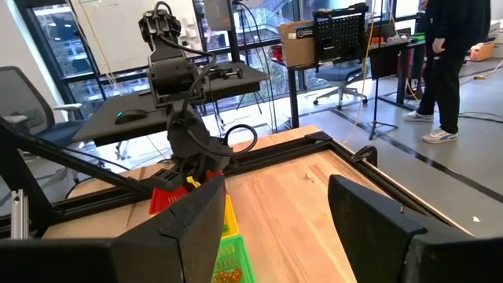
(1) how far to the green tray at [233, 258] from the fingertips
Solution: 34.4 cm
